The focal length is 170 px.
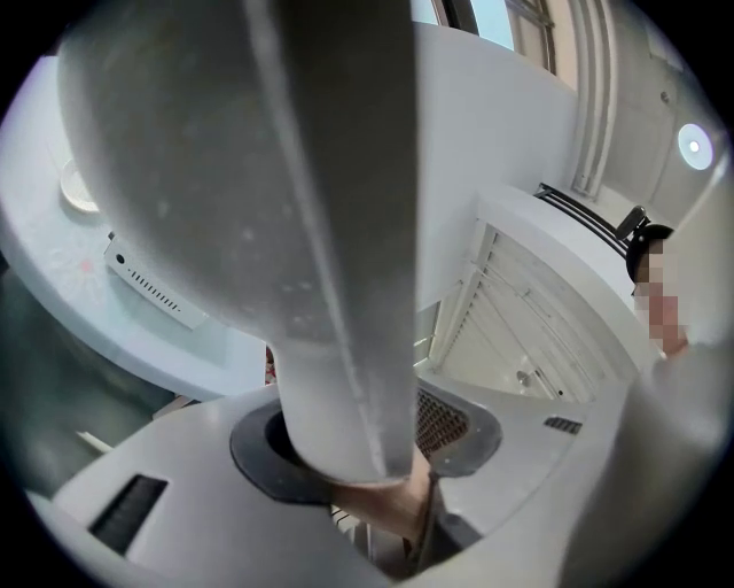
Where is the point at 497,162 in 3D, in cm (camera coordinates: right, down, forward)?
(103.8, -104.7, 100.6)

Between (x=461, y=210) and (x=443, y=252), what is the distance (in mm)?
400

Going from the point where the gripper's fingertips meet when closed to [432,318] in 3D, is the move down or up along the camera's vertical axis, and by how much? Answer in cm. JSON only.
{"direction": "down", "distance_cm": 41.1}

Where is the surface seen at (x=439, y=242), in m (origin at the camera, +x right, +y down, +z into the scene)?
(0.613, -0.424, 1.395)

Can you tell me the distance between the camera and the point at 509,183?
1.19m

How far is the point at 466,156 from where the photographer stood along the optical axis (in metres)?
0.91

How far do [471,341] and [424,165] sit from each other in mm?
2776

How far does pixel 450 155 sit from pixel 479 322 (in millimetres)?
2220

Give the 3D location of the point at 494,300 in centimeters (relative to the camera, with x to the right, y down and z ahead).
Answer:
(154.4, 9.9, 184.0)

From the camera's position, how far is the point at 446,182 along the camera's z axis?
1009mm

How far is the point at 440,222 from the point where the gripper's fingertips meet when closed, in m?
1.40

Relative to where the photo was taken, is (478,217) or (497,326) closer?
(478,217)

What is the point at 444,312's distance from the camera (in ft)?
8.85

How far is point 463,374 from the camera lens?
3362 millimetres

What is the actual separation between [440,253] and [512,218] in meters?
0.66

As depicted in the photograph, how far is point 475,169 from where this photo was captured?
1001 millimetres

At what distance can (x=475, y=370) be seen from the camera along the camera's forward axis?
2823 millimetres

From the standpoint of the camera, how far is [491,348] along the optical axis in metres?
2.20

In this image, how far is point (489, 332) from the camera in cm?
214.2

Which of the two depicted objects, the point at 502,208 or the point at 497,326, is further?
the point at 497,326

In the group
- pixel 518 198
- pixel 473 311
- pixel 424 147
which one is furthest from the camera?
pixel 473 311

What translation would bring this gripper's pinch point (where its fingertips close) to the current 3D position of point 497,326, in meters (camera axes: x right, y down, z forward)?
(1.690, 0.403, 1.846)

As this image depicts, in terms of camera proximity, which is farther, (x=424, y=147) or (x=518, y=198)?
(x=518, y=198)

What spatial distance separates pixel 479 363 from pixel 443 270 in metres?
2.11

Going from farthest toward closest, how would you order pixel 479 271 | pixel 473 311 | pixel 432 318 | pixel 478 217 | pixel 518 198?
pixel 432 318 → pixel 473 311 → pixel 479 271 → pixel 478 217 → pixel 518 198

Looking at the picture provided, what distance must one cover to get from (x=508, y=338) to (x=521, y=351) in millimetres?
235
